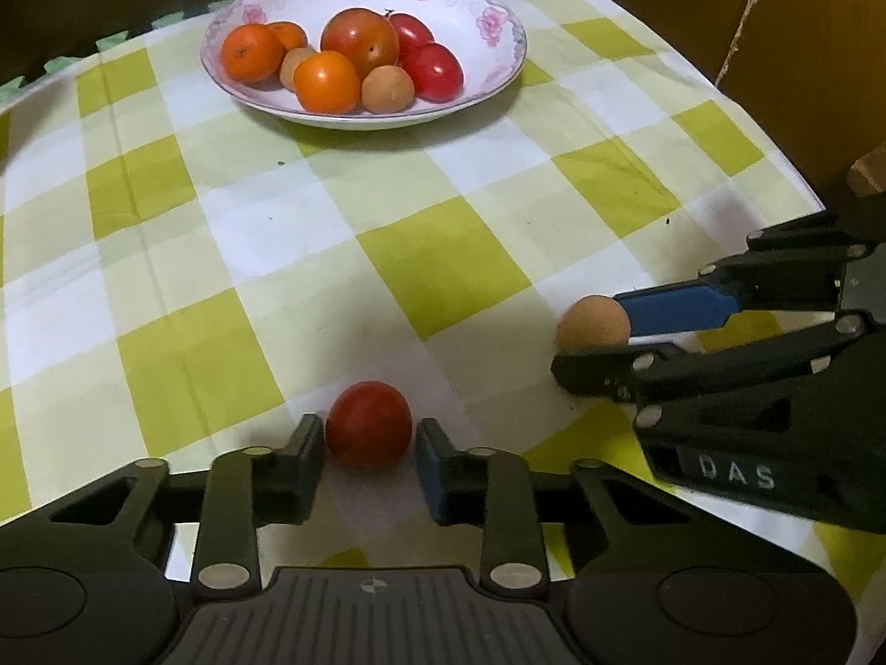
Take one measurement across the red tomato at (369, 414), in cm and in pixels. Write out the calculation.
True size ≈ 2.8 cm
Edges: (369, 381), (369, 469)
Size in pixels = 469 − 381 = 88 px
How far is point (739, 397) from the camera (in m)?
0.09
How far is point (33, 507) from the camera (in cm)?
14.9
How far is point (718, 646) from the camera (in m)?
0.04
